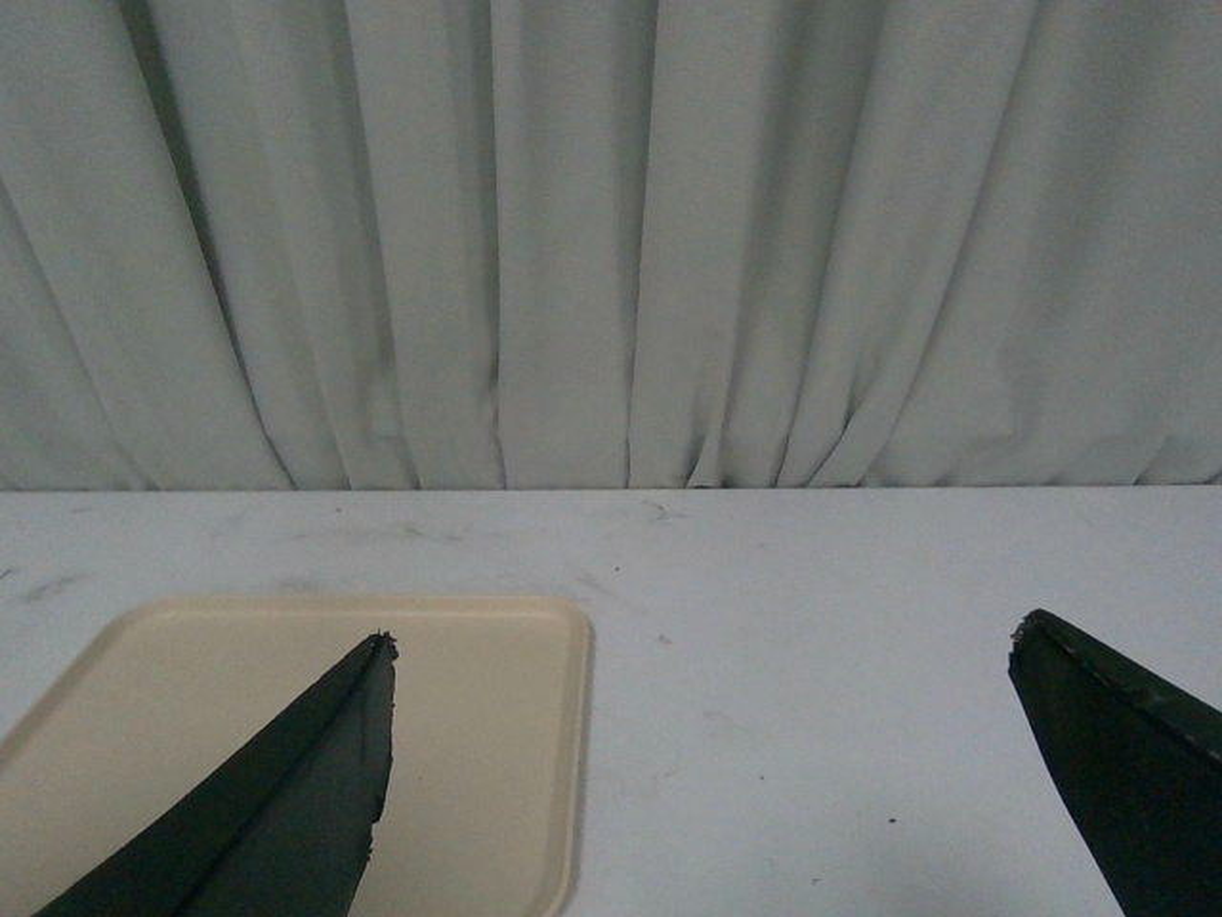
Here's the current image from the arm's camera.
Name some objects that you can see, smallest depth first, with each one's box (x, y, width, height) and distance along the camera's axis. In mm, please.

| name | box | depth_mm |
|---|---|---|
| beige plastic tray | [0, 596, 590, 321] | 368 |
| gray curtain | [0, 0, 1222, 489] | 503 |

